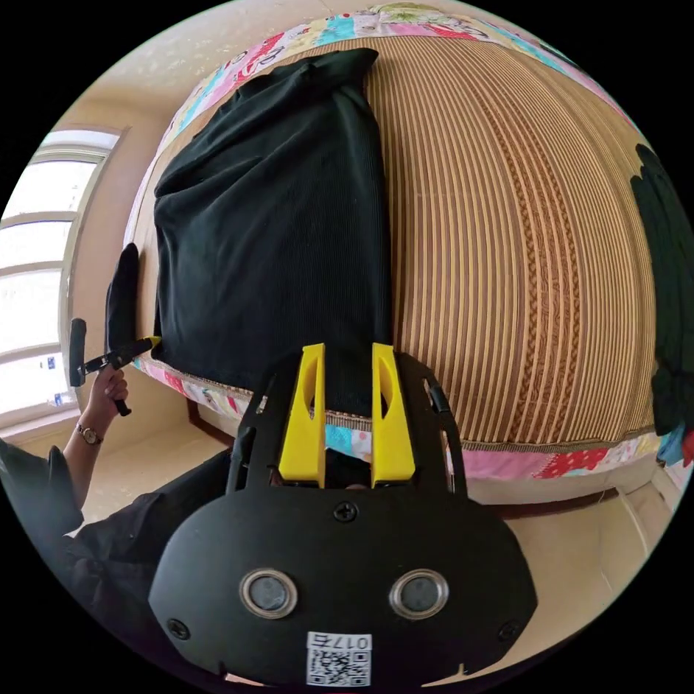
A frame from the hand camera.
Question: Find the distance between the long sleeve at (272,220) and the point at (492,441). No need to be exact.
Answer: Approx. 327 millimetres

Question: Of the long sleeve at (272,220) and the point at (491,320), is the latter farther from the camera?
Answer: No

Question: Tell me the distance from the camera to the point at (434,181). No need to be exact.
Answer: Approx. 148 millimetres

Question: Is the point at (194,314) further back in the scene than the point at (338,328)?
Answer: Yes

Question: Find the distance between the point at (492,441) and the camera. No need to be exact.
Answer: Approx. 150 millimetres

